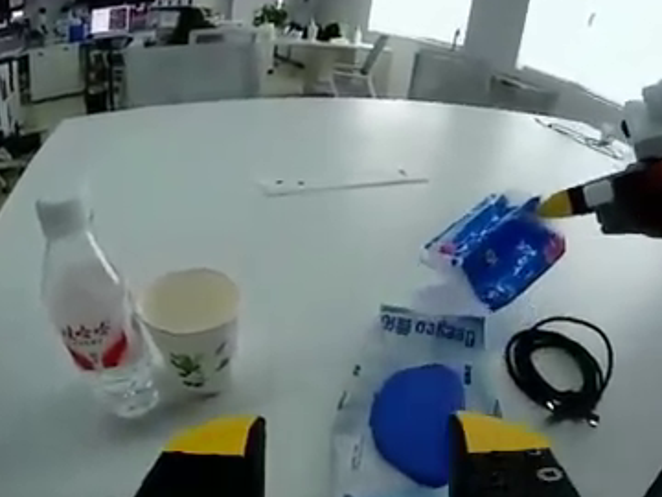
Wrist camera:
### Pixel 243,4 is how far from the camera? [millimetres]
4936mm, roughly.

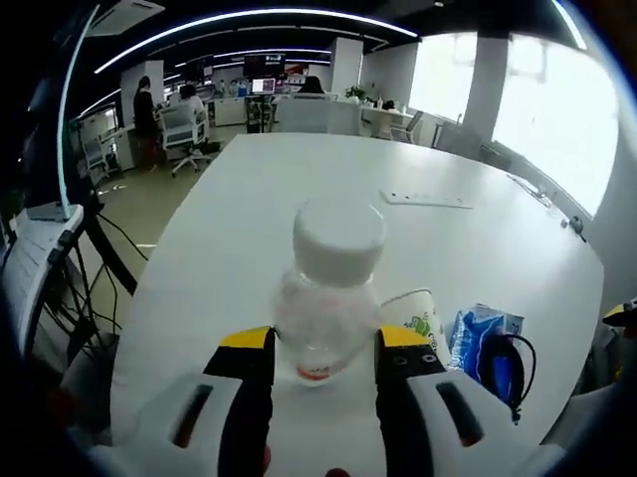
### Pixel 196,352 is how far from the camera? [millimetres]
165mm, roughly.

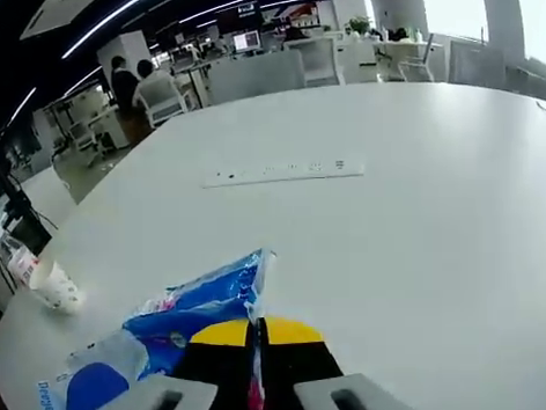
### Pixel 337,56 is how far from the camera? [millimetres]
1765mm, roughly.

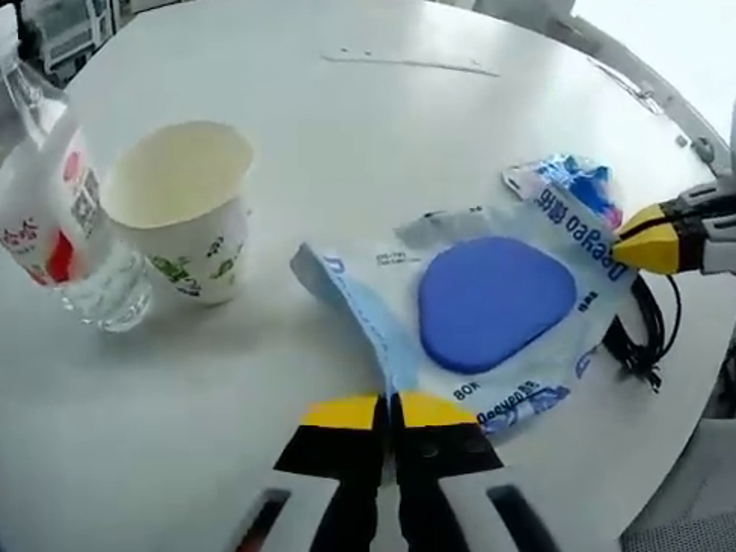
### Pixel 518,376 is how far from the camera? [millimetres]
139mm, roughly.

